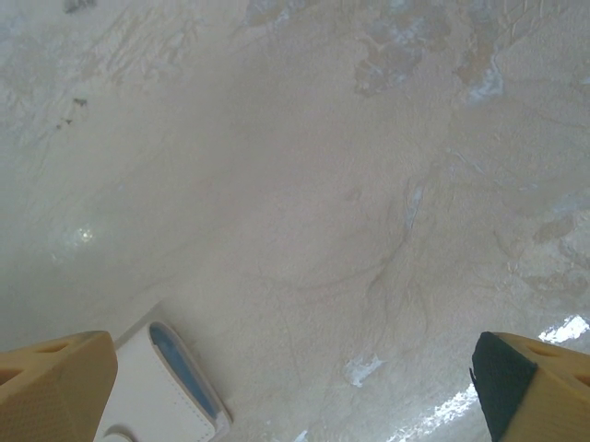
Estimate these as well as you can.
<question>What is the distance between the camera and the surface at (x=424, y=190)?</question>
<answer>7.5 inches</answer>
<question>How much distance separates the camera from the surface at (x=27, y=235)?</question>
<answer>10.3 inches</answer>
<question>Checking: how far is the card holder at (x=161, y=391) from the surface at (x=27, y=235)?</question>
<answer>6.3 inches</answer>
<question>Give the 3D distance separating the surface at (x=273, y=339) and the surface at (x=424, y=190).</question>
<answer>4.6 inches</answer>
